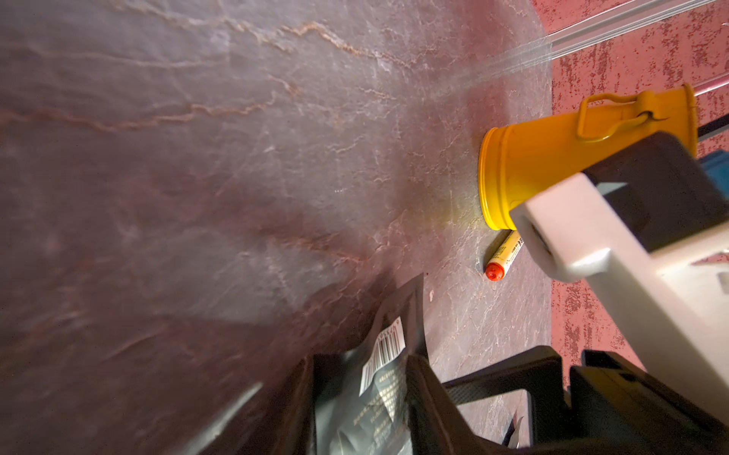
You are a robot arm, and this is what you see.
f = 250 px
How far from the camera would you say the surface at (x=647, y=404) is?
8.6 cm

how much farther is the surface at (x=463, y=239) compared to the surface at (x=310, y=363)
11.2 cm

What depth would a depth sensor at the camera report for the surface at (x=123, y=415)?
6.1 cm

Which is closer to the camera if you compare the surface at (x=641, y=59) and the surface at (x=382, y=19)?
the surface at (x=382, y=19)

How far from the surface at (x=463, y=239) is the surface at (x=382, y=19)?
14.7 cm

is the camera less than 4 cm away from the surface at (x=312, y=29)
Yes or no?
no

